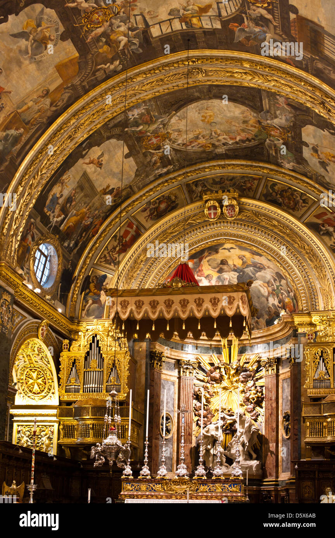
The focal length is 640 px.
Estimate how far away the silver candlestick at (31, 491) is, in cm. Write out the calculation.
Endpoints: (30, 484), (32, 503)
Physical size ≈ 29.7 cm
Size in pixels = √((32 - 30)² + (503 - 484)²) = 19 px
Depth = focal length · physical size / size in pixels = 640 · 29.7 / 19 = 1000.4 cm
